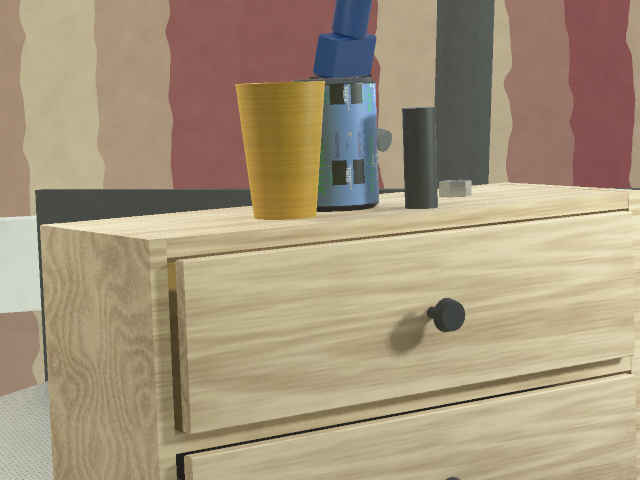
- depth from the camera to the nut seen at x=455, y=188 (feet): 5
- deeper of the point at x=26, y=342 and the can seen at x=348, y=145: point at x=26, y=342
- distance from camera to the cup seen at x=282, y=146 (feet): 4
